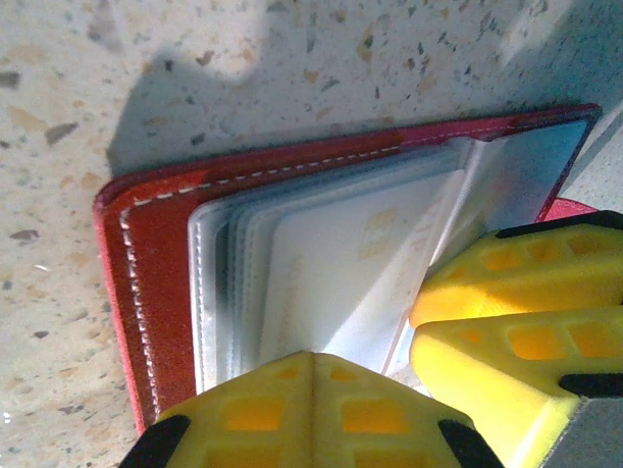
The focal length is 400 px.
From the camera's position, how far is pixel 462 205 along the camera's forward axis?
109 millimetres

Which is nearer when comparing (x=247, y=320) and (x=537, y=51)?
(x=247, y=320)

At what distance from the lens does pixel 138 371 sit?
7.2 centimetres

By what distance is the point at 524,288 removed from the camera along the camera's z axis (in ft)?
0.37

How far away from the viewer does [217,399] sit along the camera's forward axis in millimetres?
70

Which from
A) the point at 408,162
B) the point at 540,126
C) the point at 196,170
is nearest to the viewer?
the point at 196,170

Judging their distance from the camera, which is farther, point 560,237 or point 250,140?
point 560,237

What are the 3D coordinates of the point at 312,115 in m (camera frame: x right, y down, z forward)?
(0.000, -0.020, 0.068)

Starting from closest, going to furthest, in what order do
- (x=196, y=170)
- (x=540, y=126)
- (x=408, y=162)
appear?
(x=196, y=170)
(x=408, y=162)
(x=540, y=126)

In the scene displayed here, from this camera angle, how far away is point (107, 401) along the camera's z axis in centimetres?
7.7

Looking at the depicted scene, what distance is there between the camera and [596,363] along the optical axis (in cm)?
8.4

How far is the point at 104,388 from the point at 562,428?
92 millimetres

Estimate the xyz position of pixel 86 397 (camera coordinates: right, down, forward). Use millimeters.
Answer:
(-42, 30, 73)

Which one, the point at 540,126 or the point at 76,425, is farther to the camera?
the point at 540,126

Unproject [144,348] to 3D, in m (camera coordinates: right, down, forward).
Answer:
(-0.030, 0.020, 0.070)

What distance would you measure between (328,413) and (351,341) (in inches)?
1.62

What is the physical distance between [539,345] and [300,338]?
2.25 inches

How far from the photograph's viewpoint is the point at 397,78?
0.07 metres

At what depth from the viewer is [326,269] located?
80 mm

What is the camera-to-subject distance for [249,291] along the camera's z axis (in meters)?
0.07

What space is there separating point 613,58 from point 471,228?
7.7cm

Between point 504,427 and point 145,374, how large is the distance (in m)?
0.08

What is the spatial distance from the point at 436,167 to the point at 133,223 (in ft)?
0.21
